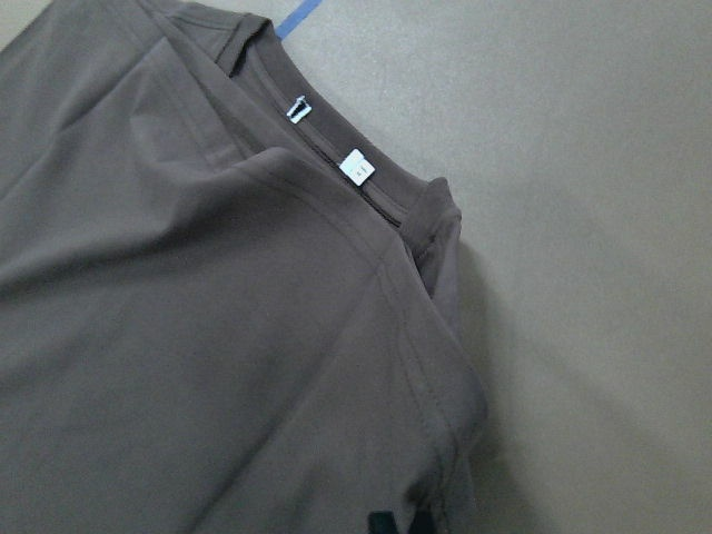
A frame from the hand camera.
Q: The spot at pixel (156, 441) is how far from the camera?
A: 27 centimeters
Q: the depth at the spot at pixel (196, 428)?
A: 27 centimeters
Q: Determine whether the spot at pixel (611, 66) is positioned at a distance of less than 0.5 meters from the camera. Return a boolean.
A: true
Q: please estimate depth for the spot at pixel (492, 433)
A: 22 centimeters
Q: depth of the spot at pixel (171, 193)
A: 30 centimeters
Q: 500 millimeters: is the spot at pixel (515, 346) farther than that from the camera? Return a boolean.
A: false
